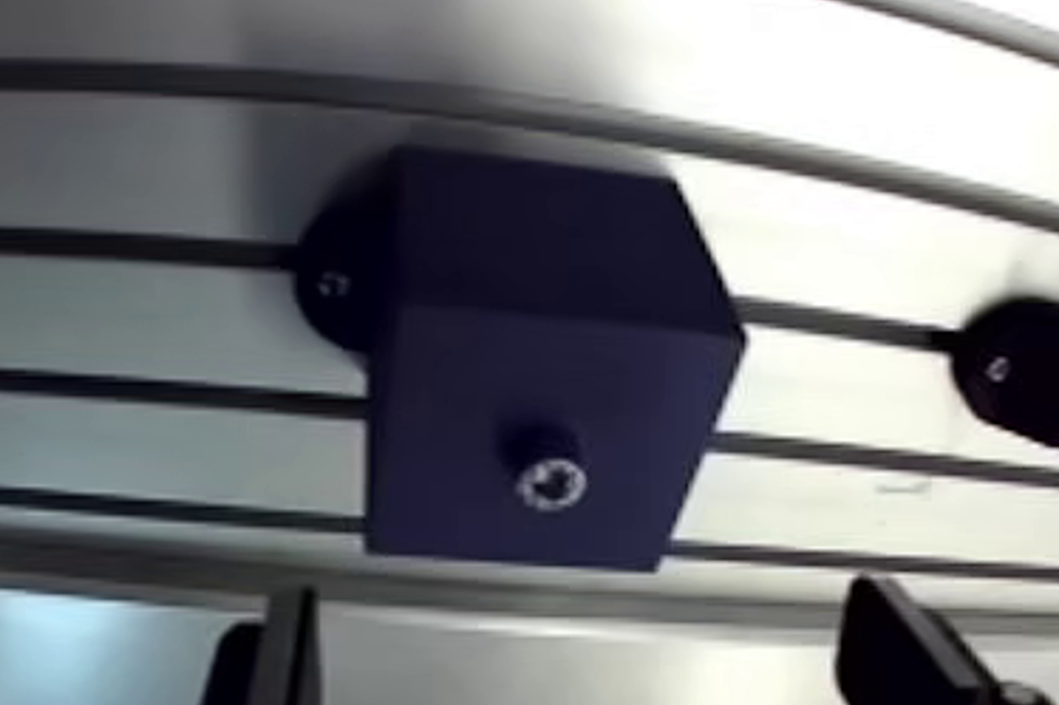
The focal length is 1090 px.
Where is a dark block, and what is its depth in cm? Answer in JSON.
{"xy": [556, 335], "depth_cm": 21.9}
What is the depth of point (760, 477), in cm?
34.2
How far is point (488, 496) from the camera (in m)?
0.25
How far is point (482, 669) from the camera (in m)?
0.39
